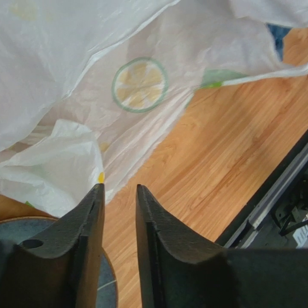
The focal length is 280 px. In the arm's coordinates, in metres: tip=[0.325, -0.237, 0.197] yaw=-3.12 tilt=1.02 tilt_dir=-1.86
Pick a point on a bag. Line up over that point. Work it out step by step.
Bag: pixel (37, 82)
Where the gripper would land: (60, 184)
Offset right in the picture ≈ -0.035 m
Offset up in the picture ≈ 0.074 m
Picture right, in the arm's axes = (cos(yaw), sin(yaw)) = (cos(-3.12), sin(-3.12)) = (-1.000, -0.022)
Picture up, in the arm's axes = (-sin(yaw), cos(yaw)) = (0.022, -1.000)
Move = offset right × picture right + offset up × picture up = -0.035 × (-1.000, -0.022) + 0.074 × (0.022, -1.000) = (0.037, -0.073) m
New position = tip + move = (0.325, -0.237) + (0.037, -0.073) = (0.362, -0.310) m
Distance to move = √(0.037² + (-0.073)²) = 0.082 m
Lined up already (within 0.02 m)? 0.082 ≥ 0.02, so no
